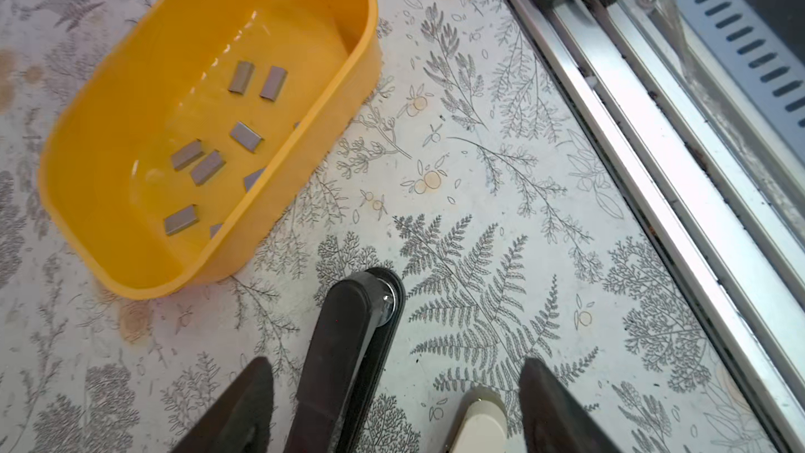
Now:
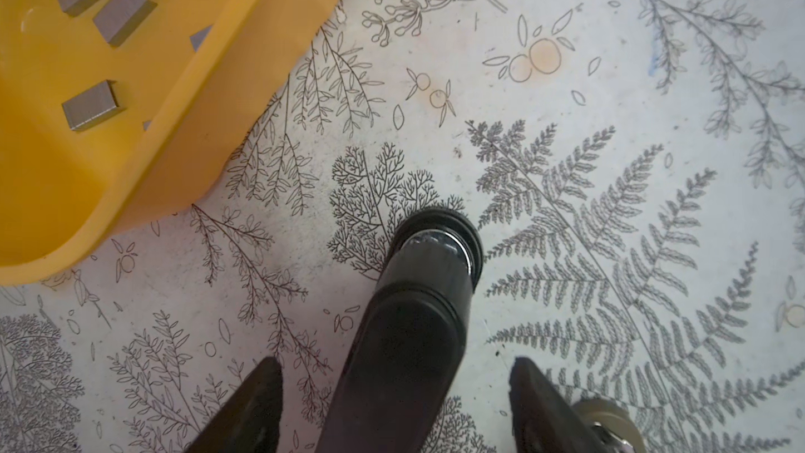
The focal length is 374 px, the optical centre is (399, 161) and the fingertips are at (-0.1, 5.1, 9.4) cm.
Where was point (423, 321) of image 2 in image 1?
[351, 292]
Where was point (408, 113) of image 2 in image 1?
[361, 213]
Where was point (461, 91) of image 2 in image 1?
[389, 200]
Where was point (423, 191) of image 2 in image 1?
[370, 258]
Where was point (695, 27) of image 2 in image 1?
[505, 161]
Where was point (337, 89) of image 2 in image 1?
[322, 203]
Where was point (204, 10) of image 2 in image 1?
[252, 164]
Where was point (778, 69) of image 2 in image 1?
[548, 180]
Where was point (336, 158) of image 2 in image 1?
[320, 242]
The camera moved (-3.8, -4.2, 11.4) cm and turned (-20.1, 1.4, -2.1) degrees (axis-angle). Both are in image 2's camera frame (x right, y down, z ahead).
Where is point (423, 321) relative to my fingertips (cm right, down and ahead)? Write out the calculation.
Same point in image 1: (351, 292)
Lens distortion: small
With the camera's turn undone = (351, 292) rotated by (20.1, -1.4, 2.1) degrees = (342, 154)
Disparity in y = 154 − 321 = -167 px
Pixels from centre = 154 − 161 = -7 px
Depth = (focal length × move down − pixels from centre × move ahead) / disparity = (374 × (-4.2) − (-7) × 11.4) / (-167) = (-1570.8 − (-79.8)) / (-167) = -1491 / (-167) = 8.9 cm
Right of the camera ≈ 0.6 cm
Down from the camera ≈ 3.6 cm
From the fingertips = (right, down, depth) − fingertips = (0.6, 3.6, 8.9) − (-0.1, 5.1, 9.4) = (0.7, -1.5, -0.5) cm
Would the fingertips close on that exact spot? maybe
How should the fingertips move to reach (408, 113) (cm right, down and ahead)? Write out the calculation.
Same point in image 1: (361, 213)
Lens distortion: small
With the camera's turn undone = (361, 213) rotated by (20.1, -1.4, 2.1) degrees = (352, 79)
Disparity in x = 352 − 408 = -56 px
Pixels from centre = 352 − 399 = -47 px
Depth = (focal length × move right − pixels from centre × move ahead) / disparity = (374 × (-3.8) − (-47) × 11.4) / (-56) = (-1421.2 − (-535.8)) / (-56) = -885.4 / (-56) = 15.8 cm
Right of the camera = (x − centre x) × depth / focal length = (408 − 399) × 15.8 / 374 = 0.4 cm
Down from the camera = (y − centre y) × depth / focal length = (113 − 161) × 15.8 / 374 = -2.0 cm
From the fingertips = (right, down, depth) − fingertips = (0.4, -2.0, 15.8) − (-0.1, 5.1, 9.4) = (0.5, -7.1, 6.4) cm
Would the fingertips close on that exact spot? no
